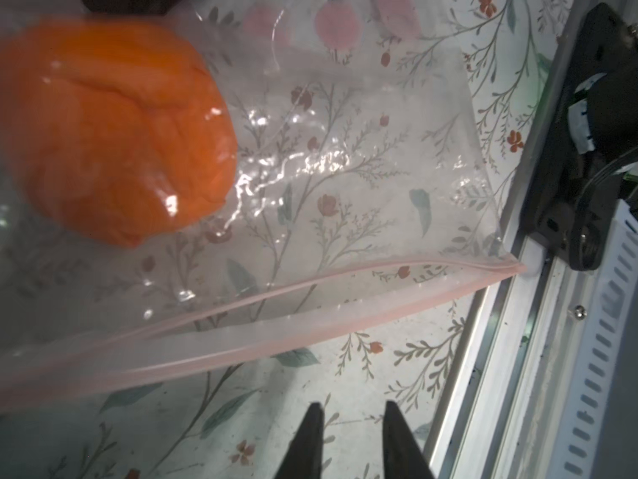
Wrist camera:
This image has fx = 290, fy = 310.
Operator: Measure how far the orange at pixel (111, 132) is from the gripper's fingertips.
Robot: My estimate: 10.9 centimeters.
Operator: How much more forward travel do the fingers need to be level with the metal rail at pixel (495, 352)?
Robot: Looks like 7.6 centimeters.
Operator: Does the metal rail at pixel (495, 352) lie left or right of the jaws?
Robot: Confirmed: right.
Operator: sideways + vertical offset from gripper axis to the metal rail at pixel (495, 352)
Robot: Shift 9.3 centimeters right and 4.9 centimeters down.
